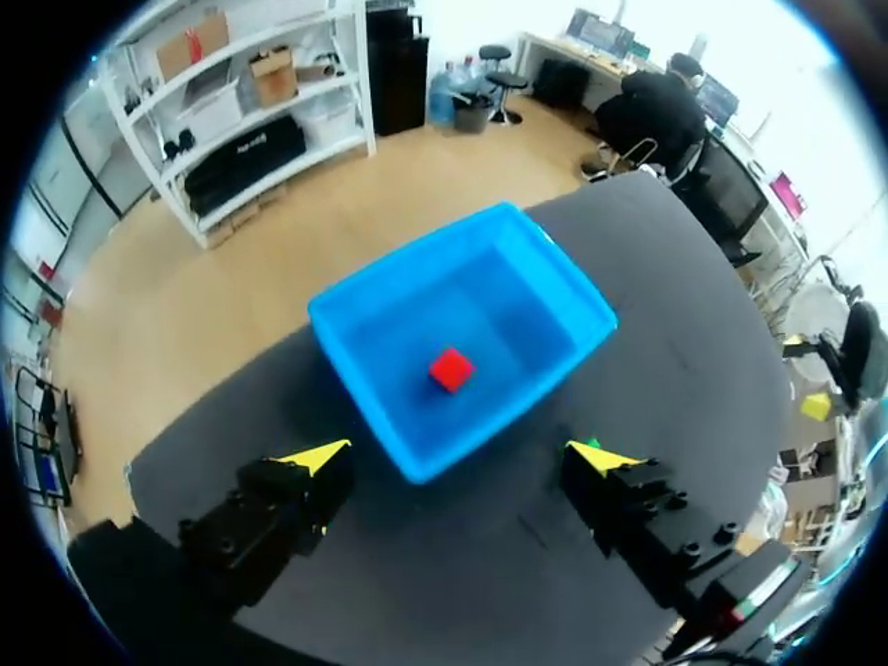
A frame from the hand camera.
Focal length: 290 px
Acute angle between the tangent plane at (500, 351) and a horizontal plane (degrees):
0
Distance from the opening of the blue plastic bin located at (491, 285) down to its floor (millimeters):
71
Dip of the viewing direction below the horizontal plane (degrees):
68
